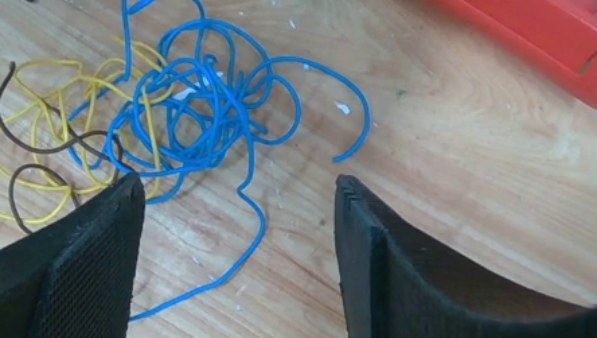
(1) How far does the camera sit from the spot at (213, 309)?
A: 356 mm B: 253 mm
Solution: B
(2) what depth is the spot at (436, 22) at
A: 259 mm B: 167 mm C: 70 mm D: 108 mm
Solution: A
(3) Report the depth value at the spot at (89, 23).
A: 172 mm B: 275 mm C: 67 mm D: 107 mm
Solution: B
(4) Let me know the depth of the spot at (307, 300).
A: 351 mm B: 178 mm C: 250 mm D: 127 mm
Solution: C
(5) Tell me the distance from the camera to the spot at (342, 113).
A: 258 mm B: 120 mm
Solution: A
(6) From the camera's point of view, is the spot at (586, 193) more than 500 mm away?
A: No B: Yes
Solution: A
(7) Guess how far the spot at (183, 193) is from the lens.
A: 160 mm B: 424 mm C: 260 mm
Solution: C
